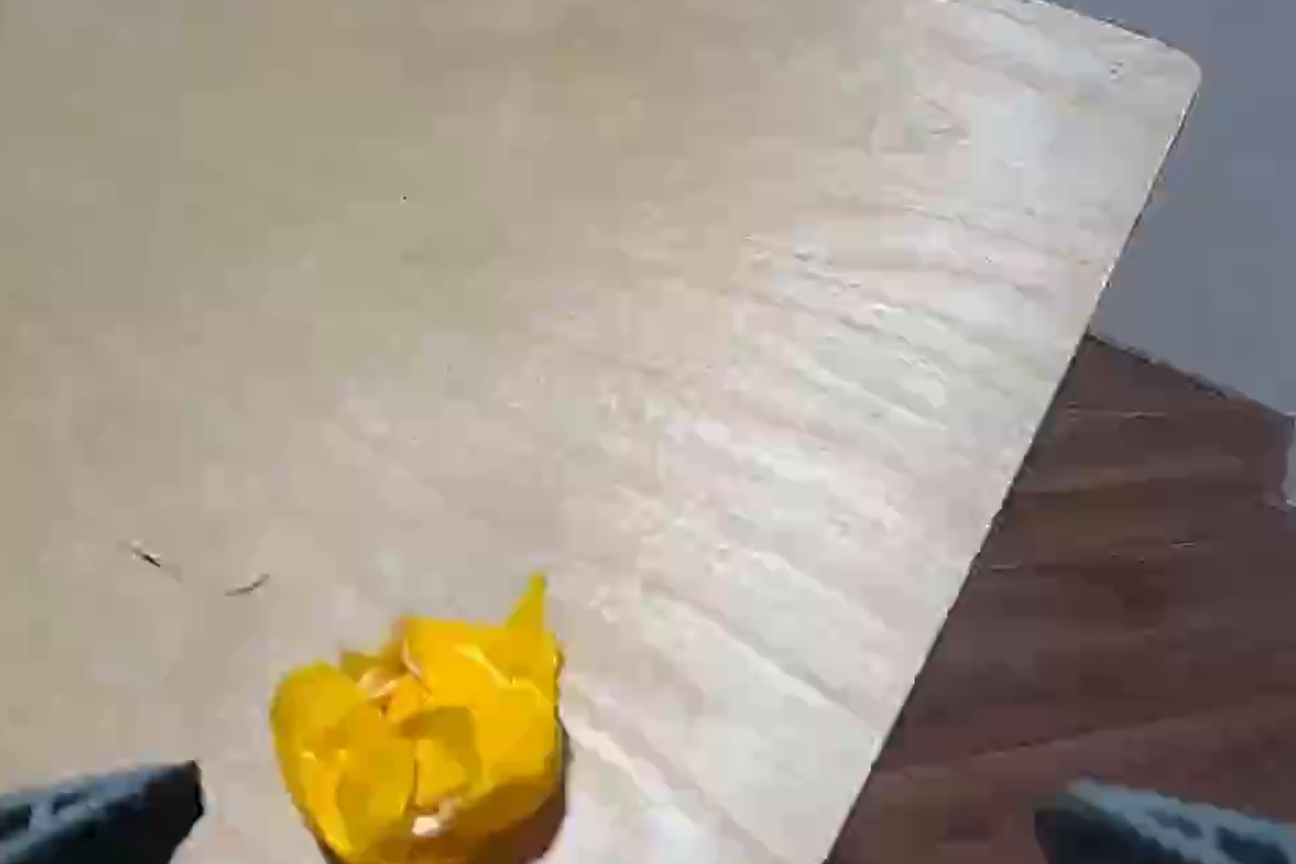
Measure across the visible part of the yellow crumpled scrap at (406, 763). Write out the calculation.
True span ≈ 3.7 cm
Edge pixels: (292, 801), (560, 712)
Span in the image = √((560 − 292)² + (801 − 712)²) = 282 px
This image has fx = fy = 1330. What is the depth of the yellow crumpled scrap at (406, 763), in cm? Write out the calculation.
Depth = focal length × true span ÷ span in the image = 1330 × 3.7 ÷ 282 = 17.5 cm
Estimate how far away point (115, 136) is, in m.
0.32
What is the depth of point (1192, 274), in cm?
165.3
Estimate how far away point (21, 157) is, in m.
0.30
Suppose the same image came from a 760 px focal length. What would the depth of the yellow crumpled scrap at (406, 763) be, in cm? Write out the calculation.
Depth = focal length × true span ÷ span in the image = 760 × 3.7 ÷ 282 = 10.0 cm
